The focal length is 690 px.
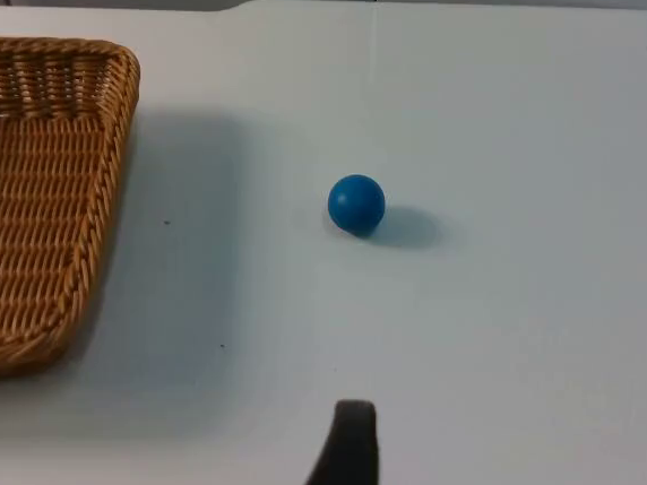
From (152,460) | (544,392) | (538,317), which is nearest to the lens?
(152,460)

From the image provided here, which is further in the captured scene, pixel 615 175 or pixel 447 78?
pixel 447 78

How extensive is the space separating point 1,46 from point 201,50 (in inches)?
7.45

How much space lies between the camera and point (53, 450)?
400mm

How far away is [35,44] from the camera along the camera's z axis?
55.9cm

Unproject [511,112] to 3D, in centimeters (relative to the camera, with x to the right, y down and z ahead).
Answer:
(17.3, -11.9, 63.8)

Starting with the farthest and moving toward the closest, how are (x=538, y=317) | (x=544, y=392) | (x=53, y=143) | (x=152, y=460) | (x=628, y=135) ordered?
(x=628, y=135) → (x=53, y=143) → (x=538, y=317) → (x=544, y=392) → (x=152, y=460)

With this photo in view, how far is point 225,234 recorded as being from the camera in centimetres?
52.0

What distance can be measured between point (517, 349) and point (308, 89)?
1.048ft

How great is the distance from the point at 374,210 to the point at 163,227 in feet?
0.525

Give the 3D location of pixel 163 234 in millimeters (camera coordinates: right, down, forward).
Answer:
(-120, -6, 518)

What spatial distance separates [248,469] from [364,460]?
1.058ft

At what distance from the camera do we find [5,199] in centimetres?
52.3

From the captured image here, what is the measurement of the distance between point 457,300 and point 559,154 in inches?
7.72

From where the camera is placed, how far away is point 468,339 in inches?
18.29

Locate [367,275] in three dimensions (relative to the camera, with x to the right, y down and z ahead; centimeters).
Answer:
(3.2, 2.4, 49.9)

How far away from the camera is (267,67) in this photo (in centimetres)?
67.1

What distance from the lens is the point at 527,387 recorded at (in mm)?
441

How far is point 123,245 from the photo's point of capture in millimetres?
508

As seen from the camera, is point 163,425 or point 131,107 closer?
point 163,425

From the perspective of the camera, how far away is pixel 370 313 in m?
0.476

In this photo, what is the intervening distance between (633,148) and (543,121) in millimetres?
80

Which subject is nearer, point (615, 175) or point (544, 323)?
point (544, 323)
